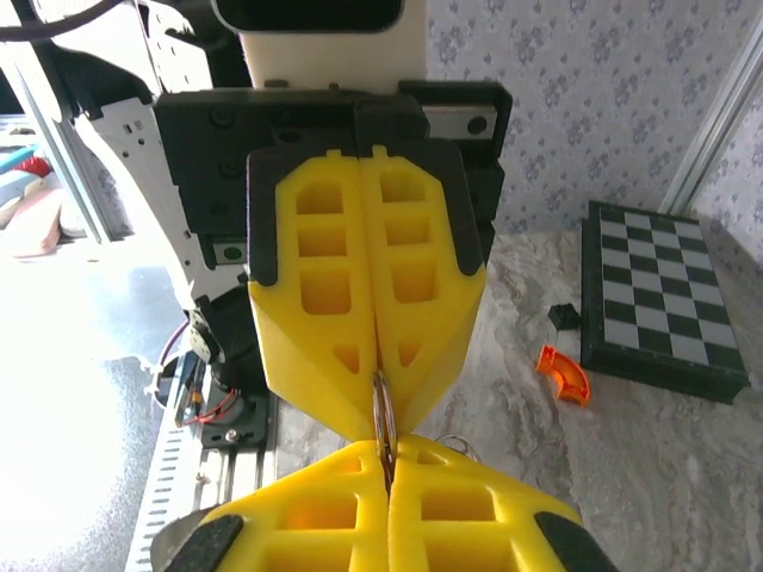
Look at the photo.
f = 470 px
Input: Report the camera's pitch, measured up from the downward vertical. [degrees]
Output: 47
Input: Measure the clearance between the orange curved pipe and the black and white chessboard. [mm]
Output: 14
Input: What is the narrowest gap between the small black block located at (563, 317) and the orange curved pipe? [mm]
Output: 54
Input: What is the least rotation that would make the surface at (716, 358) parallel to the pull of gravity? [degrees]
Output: 89
